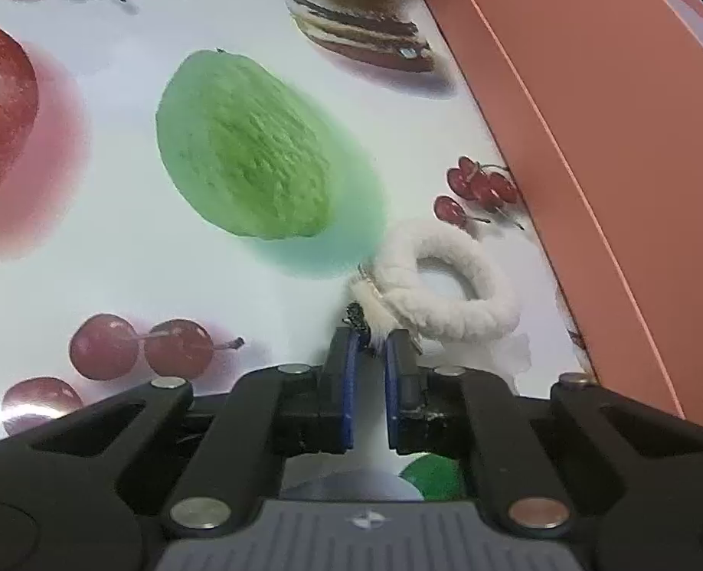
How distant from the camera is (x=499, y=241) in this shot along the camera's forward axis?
0.25 meters

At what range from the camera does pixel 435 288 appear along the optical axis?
0.21m

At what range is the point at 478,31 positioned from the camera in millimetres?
309

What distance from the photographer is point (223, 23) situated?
0.23 m

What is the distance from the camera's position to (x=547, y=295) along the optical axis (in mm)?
253

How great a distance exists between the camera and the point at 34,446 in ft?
0.24

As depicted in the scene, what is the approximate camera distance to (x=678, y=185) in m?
0.21

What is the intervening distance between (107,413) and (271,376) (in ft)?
0.11

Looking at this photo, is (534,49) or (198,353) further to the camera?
(534,49)

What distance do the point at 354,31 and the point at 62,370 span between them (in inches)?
9.17

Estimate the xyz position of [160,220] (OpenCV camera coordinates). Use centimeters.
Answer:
(-5.9, -1.9, 16.9)

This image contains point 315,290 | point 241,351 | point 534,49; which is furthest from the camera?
point 534,49

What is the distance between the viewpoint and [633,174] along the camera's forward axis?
0.745 feet

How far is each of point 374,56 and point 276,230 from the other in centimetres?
14.0

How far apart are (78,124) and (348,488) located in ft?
0.46

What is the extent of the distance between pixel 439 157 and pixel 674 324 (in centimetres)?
13.2

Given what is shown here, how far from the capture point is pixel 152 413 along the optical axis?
88 mm

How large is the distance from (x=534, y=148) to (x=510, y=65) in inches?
2.06

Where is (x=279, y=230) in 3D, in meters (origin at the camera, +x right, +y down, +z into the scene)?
(-0.024, -0.018, 0.191)

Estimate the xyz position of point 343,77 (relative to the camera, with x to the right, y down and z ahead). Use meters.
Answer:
(-0.004, -0.097, 0.257)

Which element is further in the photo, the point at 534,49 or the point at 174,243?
the point at 534,49

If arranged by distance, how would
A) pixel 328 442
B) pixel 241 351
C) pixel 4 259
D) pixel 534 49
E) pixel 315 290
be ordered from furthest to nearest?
1. pixel 534 49
2. pixel 315 290
3. pixel 241 351
4. pixel 4 259
5. pixel 328 442

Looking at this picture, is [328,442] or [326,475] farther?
[326,475]
